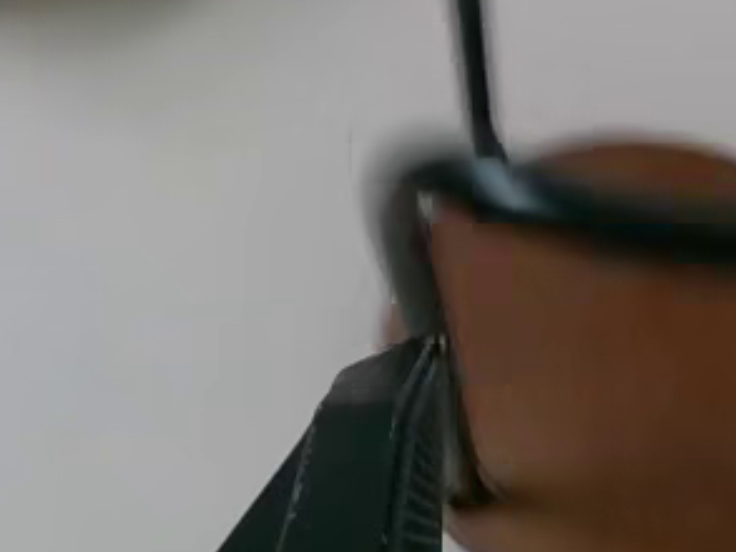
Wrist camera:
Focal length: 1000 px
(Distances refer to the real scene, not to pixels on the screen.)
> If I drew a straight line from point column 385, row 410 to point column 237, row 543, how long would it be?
1.5 centimetres
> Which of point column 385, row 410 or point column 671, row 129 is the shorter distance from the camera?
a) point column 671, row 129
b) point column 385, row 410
b
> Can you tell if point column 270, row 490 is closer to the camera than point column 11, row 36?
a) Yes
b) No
a
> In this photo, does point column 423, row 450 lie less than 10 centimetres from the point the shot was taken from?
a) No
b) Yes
b
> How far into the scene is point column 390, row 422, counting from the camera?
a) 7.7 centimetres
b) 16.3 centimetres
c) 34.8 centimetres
a
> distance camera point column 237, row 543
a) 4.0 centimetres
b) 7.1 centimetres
b
